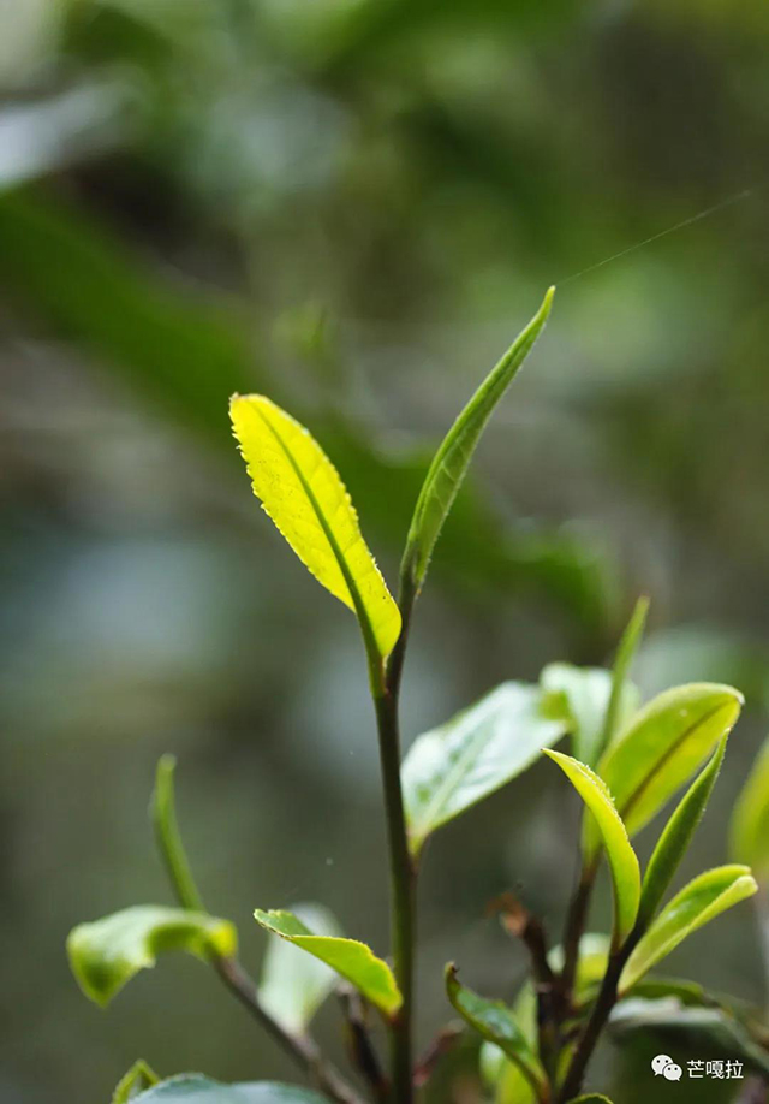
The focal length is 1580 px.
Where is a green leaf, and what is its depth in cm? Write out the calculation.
Position in the image: (462, 451)
Opposite edges: (401, 574), (550, 288)
Apparent span = √((550 − 401)² + (574 − 288)²) = 322 px
Actual span ≈ 3.5 cm
Distance = focal length × actual span ÷ apparent span = 1580 × 3.5 ÷ 322 = 17.2 cm
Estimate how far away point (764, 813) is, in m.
0.24
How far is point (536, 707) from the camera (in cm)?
21.6
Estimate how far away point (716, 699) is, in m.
0.19
